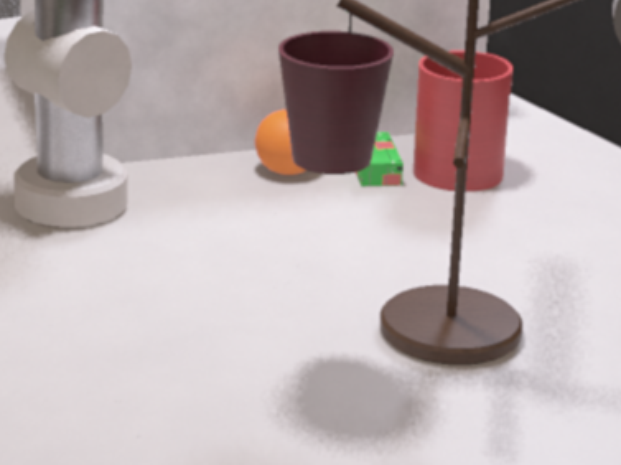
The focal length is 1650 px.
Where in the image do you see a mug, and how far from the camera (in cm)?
(445, 121), 145.4 cm

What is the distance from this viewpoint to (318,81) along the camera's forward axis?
1.09 meters

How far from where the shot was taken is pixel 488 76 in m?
1.51

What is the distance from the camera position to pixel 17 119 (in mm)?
1606

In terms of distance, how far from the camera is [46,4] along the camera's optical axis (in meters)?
1.32

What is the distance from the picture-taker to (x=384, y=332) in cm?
122.2

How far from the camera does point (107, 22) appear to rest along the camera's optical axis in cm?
145.3

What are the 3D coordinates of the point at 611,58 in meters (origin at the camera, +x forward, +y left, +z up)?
(2.075, -0.377, 0.218)

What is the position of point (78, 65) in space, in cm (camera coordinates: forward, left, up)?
(132.4, 18.8, 13.5)

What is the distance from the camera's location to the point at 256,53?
151.3cm

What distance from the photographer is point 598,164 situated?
1.55 meters

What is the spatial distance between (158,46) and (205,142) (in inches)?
4.20

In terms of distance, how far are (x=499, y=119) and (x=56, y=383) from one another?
50.7 cm
